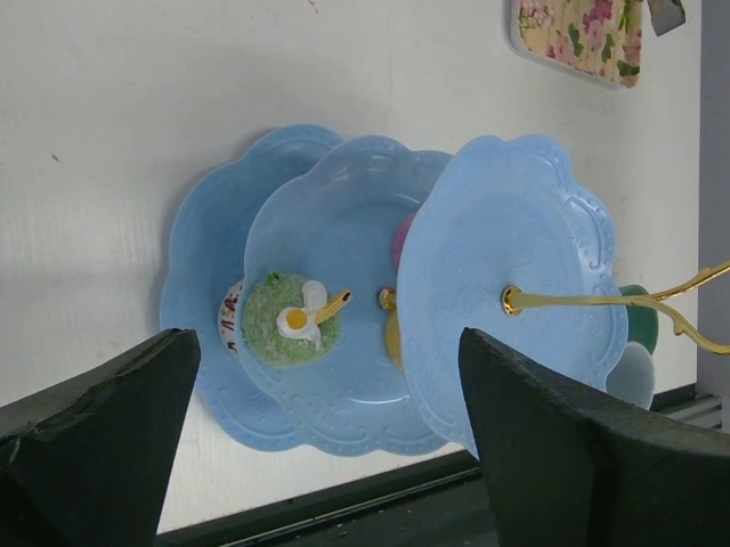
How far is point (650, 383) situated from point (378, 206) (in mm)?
357

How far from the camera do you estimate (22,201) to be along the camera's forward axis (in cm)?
29.3

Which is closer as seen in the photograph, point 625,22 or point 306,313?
point 306,313

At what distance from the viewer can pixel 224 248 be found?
1.156 ft

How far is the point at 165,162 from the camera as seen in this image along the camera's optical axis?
337 mm

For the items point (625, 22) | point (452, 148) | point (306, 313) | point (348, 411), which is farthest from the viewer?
point (625, 22)

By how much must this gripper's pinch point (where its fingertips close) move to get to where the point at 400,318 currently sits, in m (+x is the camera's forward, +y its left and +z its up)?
(0.042, -0.026, 0.003)

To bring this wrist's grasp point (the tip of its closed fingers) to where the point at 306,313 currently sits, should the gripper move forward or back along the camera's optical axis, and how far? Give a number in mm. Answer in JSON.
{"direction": "forward", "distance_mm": 105}

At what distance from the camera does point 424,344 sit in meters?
0.20

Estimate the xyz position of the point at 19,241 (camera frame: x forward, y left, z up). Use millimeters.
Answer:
(293, 216, 20)

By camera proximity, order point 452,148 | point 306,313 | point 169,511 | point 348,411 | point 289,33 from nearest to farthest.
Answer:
point 306,313 → point 348,411 → point 169,511 → point 289,33 → point 452,148

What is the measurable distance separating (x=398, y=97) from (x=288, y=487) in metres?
0.34

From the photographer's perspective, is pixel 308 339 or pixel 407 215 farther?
pixel 407 215

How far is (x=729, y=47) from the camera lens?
70.5 centimetres

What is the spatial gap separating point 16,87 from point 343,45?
0.790ft

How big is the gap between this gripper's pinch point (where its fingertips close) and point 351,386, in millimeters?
153

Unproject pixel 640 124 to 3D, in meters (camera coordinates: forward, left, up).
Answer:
(0.625, -0.334, 0.181)

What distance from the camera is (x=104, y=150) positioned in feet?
1.04

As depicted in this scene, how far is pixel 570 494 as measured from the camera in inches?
3.27

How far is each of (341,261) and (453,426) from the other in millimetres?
125

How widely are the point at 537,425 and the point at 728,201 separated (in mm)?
791

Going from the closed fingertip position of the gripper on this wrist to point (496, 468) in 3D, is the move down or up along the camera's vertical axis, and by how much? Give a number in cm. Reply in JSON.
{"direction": "down", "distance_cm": 2.6}

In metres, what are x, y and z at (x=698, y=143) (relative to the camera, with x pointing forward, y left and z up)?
(0.698, -0.450, 0.176)

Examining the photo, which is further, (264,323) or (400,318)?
(264,323)

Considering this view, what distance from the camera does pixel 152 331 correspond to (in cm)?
33.7

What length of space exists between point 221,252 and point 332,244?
10.3cm

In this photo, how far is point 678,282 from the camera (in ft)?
2.24
